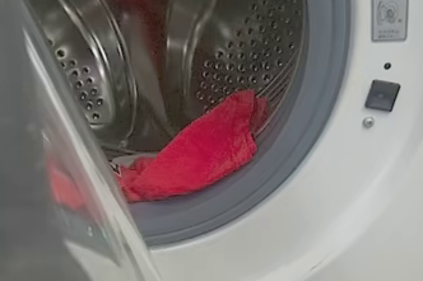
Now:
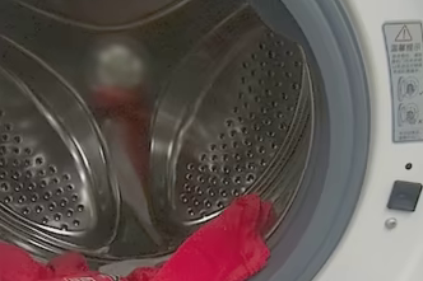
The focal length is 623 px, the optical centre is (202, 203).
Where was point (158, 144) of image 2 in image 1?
[174, 40]
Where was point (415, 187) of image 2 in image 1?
[393, 87]
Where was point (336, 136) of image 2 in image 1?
[315, 34]
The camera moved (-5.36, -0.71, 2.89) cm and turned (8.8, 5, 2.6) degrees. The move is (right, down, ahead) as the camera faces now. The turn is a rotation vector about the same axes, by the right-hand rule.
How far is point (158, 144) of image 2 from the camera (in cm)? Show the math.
Same point in image 1: (174, 40)
Lens distortion: small
Corrected for the turn = (174, 40) rotated by (-8.8, -5, -2.6) degrees = (116, 141)
Parallax in x = 116 - 158 = -42 px
Pixels from centre = 116 - 202 = -86 px
Depth = (focal length * move right - pixels from centre * move ahead) / parallax = (623 * (-5.36) - (-86) * 2.89) / (-42) = (-3339.28 - (-248.54)) / (-42) = -3090.74 / (-42) = 73.6 cm
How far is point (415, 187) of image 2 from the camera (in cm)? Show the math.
Same point in image 1: (393, 87)
Lens distortion: small
Corrected for the turn = (393, 87) rotated by (-8.8, -5, -2.6) degrees = (329, 179)
Parallax in x = 329 - 415 = -86 px
Pixels from centre = 329 - 202 = 127 px
Depth = (focal length * move right - pixels from centre * move ahead) / parallax = (623 * (-5.36) - 127 * 2.89) / (-86) = (-3339.28 - 367.03) / (-86) = -3706.31 / (-86) = 43.1 cm
